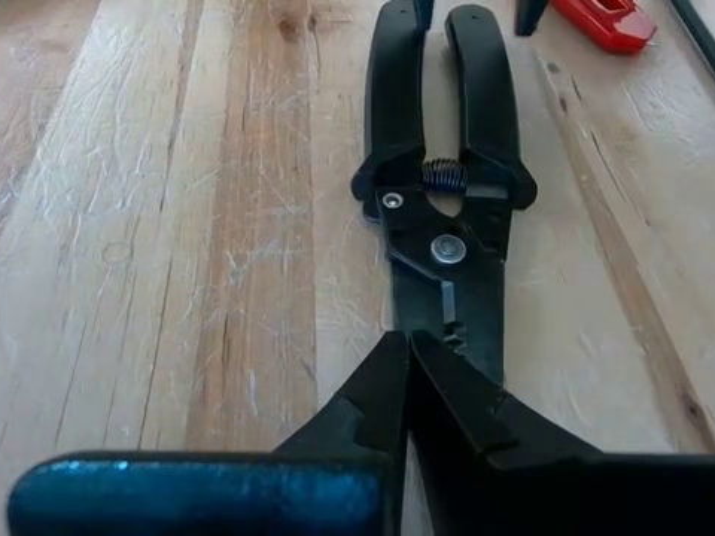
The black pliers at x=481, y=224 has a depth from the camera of 142 mm.
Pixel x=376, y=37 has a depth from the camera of 177 mm.
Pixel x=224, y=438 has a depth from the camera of 121 mm.
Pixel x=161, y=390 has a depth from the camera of 127 mm.
